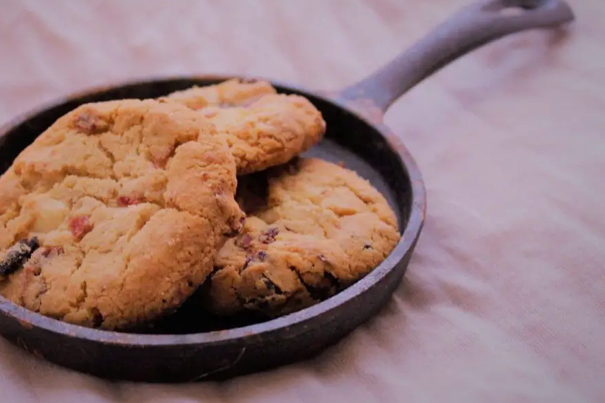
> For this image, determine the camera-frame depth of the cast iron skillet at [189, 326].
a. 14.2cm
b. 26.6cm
b. 26.6cm
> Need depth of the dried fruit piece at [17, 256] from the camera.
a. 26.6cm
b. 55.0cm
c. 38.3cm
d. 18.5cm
a. 26.6cm
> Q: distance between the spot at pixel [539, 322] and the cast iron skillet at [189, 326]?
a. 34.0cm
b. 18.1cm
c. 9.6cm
c. 9.6cm
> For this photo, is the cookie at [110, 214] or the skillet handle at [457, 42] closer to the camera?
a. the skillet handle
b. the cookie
b. the cookie
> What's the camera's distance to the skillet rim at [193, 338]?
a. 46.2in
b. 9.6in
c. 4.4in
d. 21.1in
b. 9.6in
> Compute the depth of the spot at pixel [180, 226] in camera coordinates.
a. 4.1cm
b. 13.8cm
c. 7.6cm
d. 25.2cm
d. 25.2cm
